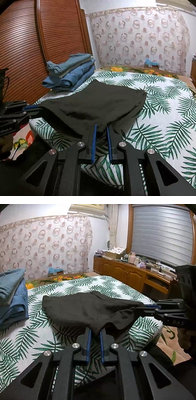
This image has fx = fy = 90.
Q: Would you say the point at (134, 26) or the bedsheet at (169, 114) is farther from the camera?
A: the point at (134, 26)
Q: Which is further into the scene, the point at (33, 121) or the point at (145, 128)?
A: the point at (33, 121)
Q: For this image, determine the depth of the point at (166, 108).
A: around 9 inches
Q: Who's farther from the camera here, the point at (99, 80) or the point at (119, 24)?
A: the point at (119, 24)
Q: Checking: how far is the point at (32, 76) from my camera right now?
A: around 28 inches
